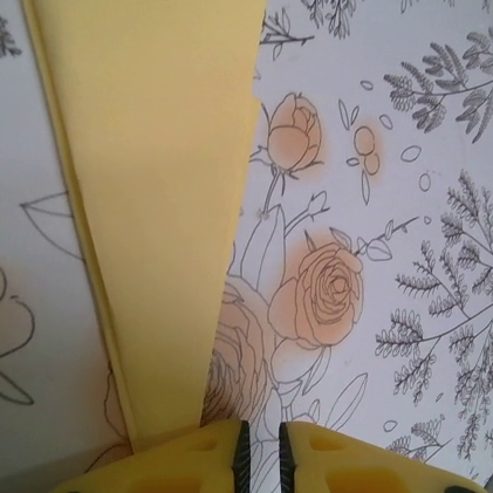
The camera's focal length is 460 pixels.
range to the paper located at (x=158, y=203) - 8.1cm.
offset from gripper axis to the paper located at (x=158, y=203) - 1.9cm left / 4.8cm up.
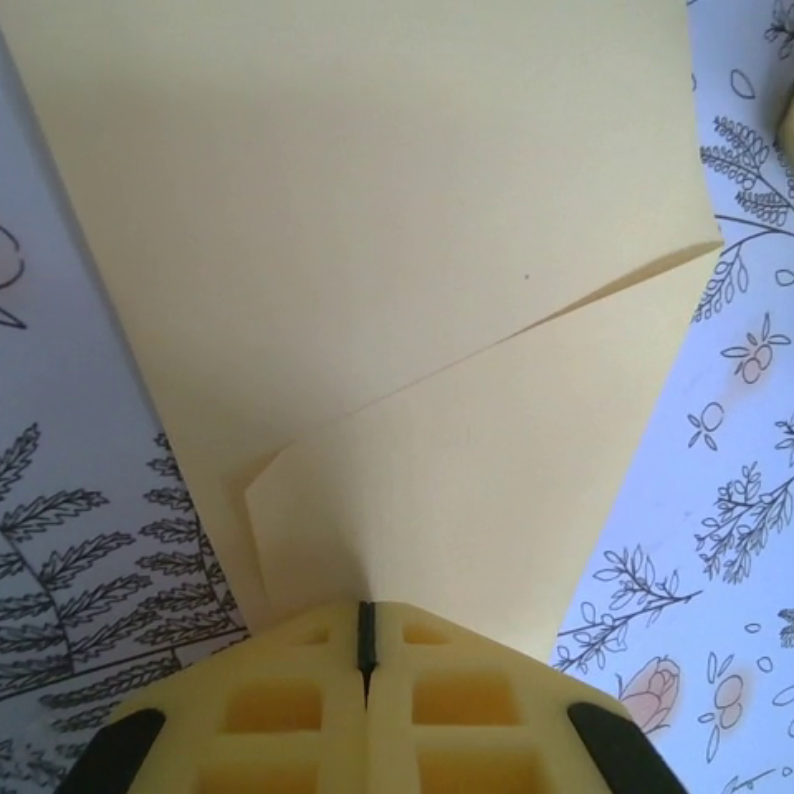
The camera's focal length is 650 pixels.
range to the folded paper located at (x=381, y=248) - 8.6cm.
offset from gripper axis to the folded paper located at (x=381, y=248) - 0.2cm right / 5.2cm up.
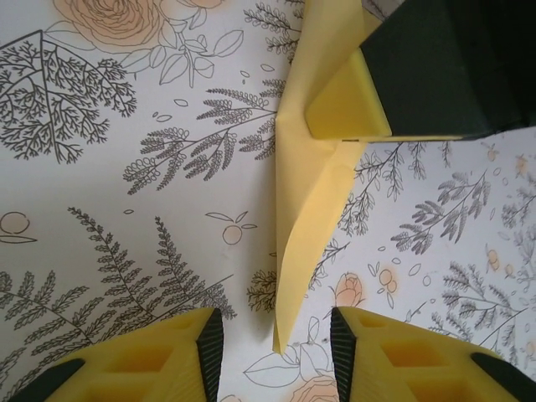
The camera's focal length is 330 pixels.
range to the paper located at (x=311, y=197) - 14.6cm.
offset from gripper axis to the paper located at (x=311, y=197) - 1.6cm right / 1.0cm up.
